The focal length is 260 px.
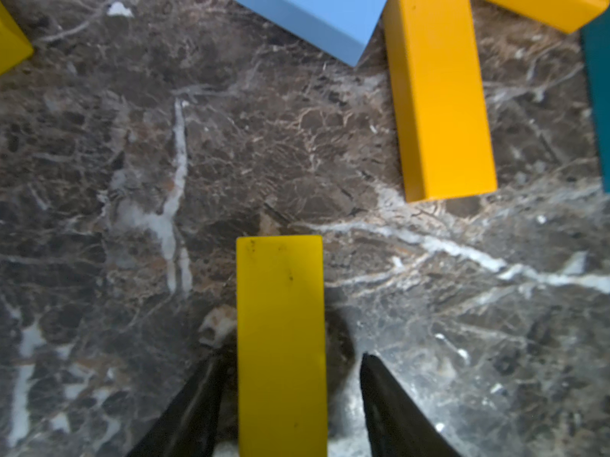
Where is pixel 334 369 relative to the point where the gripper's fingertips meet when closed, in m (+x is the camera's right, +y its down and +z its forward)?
(0.018, 0.005, 0.009)

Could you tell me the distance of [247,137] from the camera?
0.10 m

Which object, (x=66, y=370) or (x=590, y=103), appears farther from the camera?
(x=590, y=103)

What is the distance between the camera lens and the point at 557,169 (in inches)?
4.87

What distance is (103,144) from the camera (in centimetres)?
9.2

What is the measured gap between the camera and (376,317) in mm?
108

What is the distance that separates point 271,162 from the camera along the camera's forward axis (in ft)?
0.34

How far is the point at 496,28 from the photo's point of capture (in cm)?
12.1

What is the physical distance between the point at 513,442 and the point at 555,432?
0.78 inches

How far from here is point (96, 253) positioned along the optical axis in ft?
0.30

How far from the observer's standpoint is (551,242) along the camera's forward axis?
0.401 ft

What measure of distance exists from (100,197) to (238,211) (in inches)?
2.03

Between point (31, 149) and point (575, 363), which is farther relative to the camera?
point (575, 363)

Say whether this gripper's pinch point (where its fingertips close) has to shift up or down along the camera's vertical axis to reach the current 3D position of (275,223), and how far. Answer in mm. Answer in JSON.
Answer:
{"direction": "up", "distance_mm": 50}

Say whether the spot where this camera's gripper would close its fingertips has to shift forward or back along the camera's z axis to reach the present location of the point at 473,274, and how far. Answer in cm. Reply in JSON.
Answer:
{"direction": "forward", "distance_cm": 1.9}

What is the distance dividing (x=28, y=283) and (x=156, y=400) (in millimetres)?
61

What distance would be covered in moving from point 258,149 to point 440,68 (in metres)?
0.07

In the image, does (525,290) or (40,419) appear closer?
(40,419)

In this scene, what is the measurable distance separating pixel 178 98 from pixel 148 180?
33 mm

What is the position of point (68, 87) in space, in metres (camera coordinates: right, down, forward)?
(-0.090, -0.051, 0.090)

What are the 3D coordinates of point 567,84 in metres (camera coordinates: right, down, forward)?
(0.121, -0.062, 0.126)

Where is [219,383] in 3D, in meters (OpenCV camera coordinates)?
(-0.031, 0.053, 0.093)

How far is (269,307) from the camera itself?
3.44 inches

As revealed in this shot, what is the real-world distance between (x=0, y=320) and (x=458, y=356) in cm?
17.5

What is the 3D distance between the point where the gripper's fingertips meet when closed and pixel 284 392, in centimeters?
0.9
